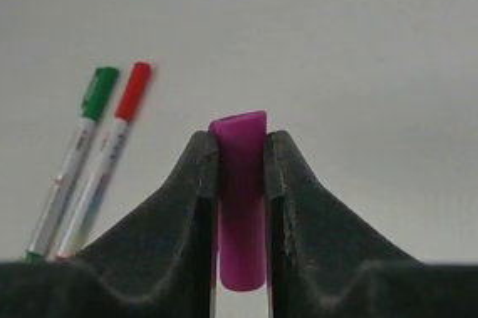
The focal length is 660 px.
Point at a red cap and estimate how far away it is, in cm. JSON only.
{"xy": [141, 69], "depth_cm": 44.1}
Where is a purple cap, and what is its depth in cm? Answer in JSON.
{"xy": [242, 134], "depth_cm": 14.2}
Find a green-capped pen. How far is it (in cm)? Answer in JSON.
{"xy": [96, 94], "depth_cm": 44.8}
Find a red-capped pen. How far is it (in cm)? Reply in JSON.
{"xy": [89, 198], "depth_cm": 40.5}
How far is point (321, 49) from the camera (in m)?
0.389
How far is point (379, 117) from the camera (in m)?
0.348
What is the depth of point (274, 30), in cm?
41.4
